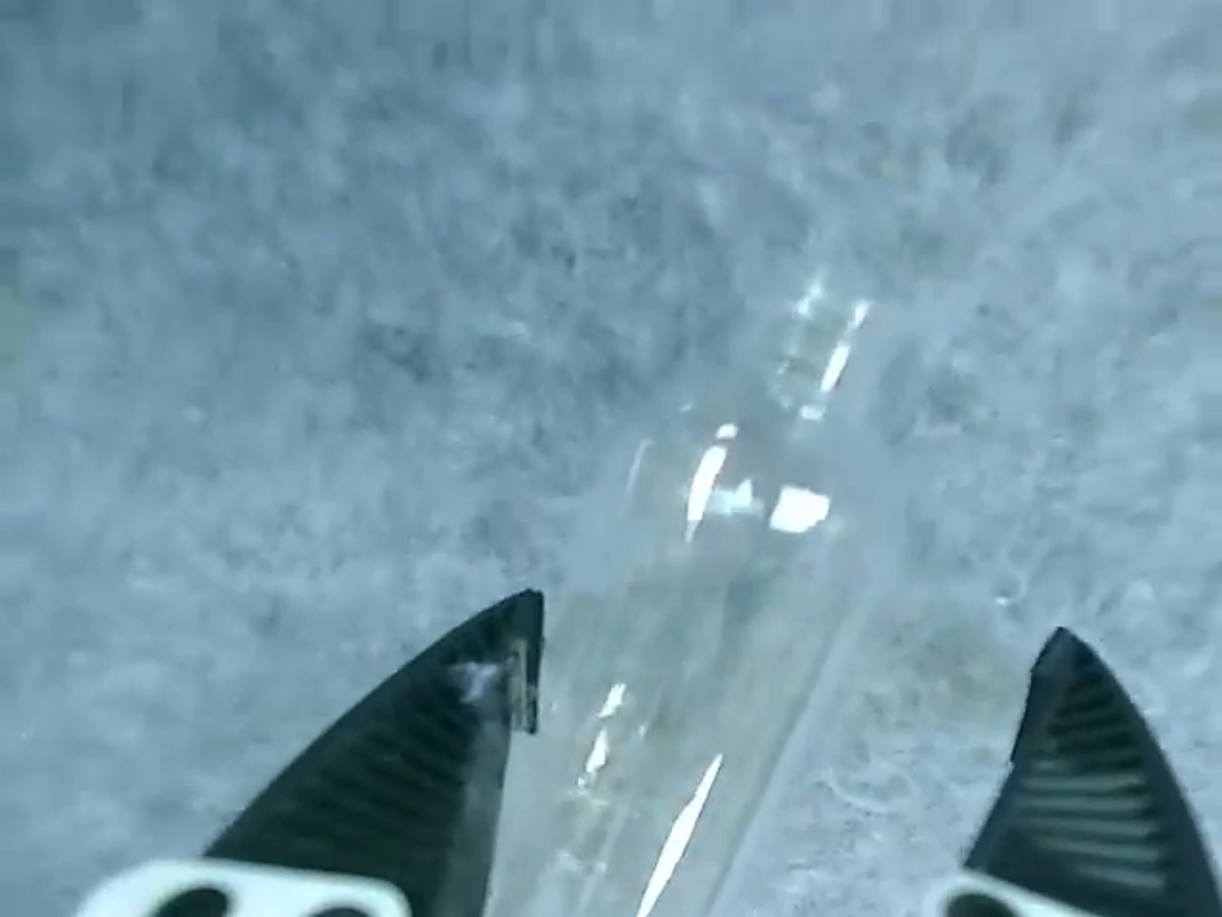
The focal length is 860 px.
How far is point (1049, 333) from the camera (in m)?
0.12
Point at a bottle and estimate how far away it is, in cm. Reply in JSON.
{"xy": [684, 682], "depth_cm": 15.2}
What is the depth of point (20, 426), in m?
0.14
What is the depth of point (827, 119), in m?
0.11
